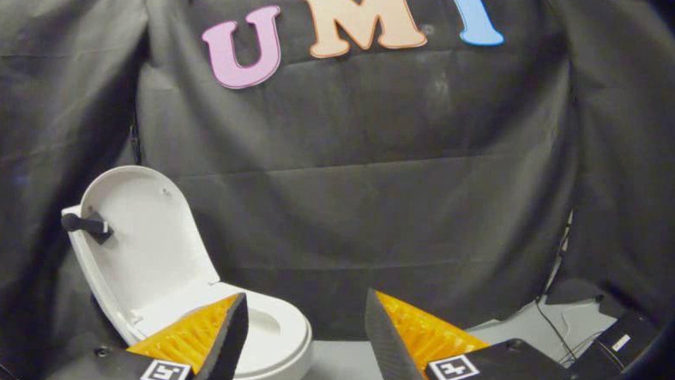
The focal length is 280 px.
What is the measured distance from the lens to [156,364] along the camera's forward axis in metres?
0.058

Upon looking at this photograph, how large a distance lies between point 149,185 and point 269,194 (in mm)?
396

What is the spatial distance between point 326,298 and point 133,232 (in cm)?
66.7

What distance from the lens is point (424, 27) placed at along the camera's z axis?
646 mm

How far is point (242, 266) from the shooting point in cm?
92.0

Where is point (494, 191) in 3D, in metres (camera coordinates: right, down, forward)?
(0.469, 0.006, 0.746)

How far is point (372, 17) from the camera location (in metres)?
0.651

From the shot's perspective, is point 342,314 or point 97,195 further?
point 342,314

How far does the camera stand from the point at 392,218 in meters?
0.811

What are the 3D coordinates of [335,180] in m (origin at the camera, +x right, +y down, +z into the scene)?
(-0.004, -0.031, 0.813)

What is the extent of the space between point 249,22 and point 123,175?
669mm

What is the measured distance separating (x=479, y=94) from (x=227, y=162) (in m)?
0.810

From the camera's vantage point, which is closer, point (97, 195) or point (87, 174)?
point (97, 195)

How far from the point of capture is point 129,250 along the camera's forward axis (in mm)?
444

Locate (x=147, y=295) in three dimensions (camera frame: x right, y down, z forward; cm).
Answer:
(-39.2, 25.8, 45.0)

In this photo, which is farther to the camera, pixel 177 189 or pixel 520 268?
pixel 520 268

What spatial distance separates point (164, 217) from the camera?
0.539m

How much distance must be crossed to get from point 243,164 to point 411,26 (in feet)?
2.308

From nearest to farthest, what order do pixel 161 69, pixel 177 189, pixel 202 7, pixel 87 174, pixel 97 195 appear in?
pixel 97 195 → pixel 177 189 → pixel 87 174 → pixel 202 7 → pixel 161 69

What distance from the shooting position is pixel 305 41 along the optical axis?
0.711 meters

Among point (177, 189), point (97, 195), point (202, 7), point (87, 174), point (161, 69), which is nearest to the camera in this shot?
point (97, 195)

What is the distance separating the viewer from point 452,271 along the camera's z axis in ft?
2.660

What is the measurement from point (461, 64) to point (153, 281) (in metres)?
0.996
